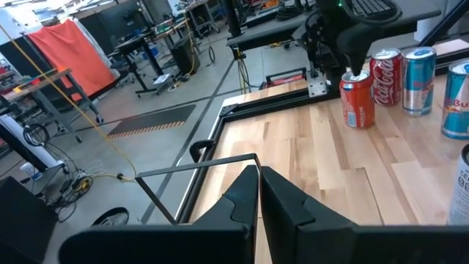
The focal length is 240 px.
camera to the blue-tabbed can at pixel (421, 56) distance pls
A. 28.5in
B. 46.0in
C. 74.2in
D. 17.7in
D.
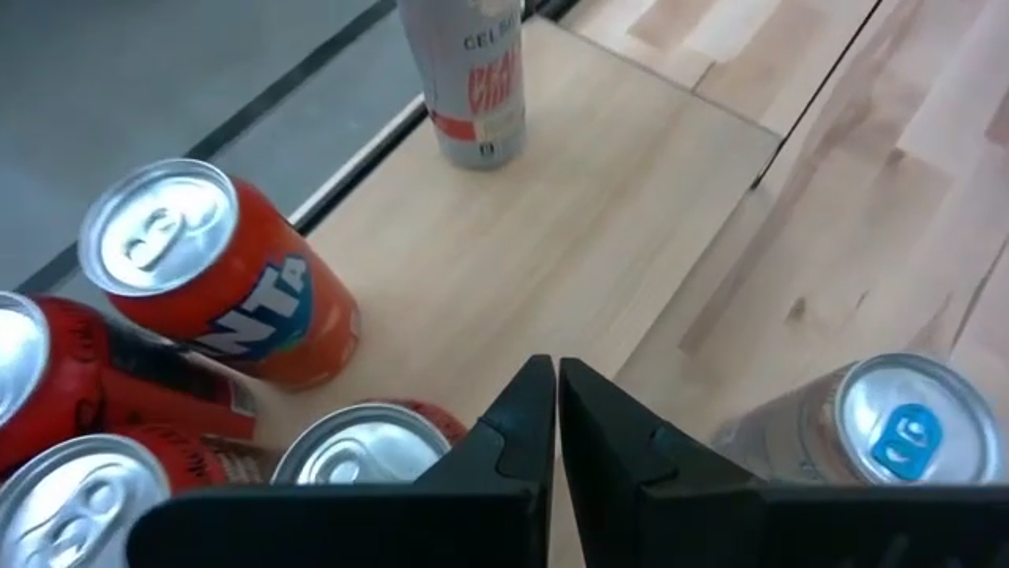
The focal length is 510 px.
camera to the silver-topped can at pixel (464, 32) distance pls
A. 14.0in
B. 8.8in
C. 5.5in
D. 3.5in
B.
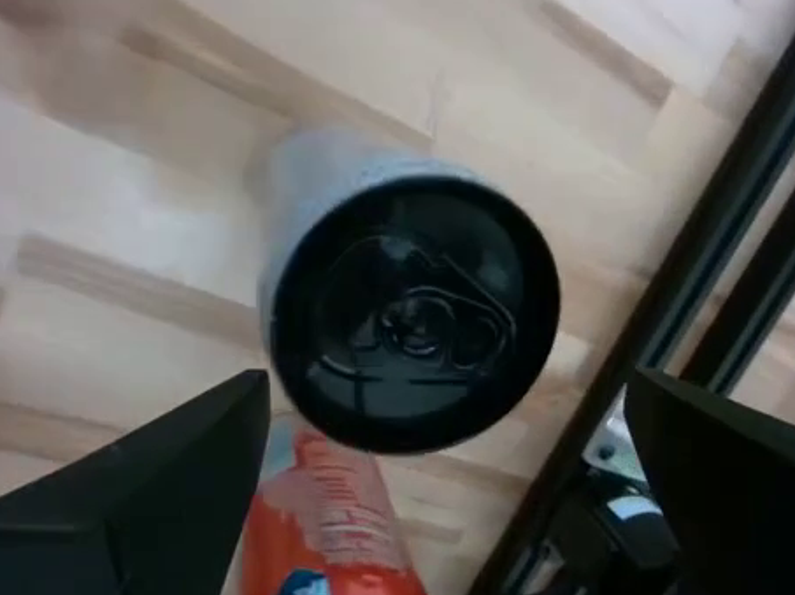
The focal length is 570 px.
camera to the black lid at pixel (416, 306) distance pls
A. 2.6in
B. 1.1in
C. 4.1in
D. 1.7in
C.
